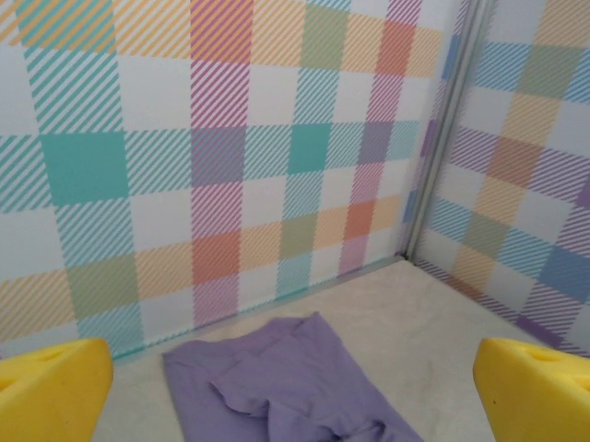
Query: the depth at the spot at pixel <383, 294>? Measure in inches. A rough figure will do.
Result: 31in.
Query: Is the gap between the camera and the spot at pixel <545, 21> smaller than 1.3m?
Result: Yes
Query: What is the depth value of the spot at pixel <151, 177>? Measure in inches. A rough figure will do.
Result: About 19in.
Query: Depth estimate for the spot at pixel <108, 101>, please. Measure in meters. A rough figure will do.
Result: The camera is 0.43m from the spot at pixel <108, 101>.
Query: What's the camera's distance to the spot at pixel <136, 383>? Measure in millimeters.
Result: The depth is 514mm.
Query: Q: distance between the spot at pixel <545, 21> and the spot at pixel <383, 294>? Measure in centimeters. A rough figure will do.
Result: About 60cm, straight-line.
